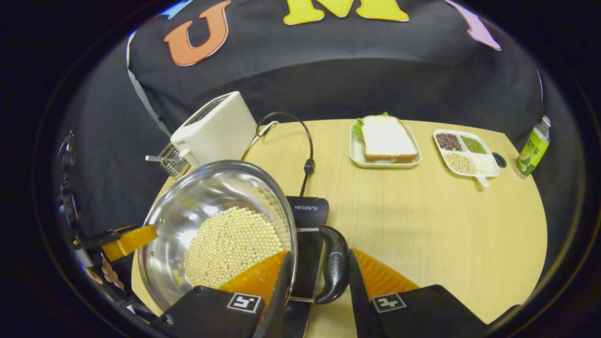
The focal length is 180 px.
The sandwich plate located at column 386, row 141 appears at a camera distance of 33.2 cm.
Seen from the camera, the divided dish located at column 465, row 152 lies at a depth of 27.9 cm.
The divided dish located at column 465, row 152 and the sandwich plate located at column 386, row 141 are 21.2 cm apart.
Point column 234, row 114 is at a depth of 42.4 cm.
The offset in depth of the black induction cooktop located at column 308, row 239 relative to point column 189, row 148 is -12.1 cm.
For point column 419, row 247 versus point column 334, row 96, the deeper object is point column 334, row 96.
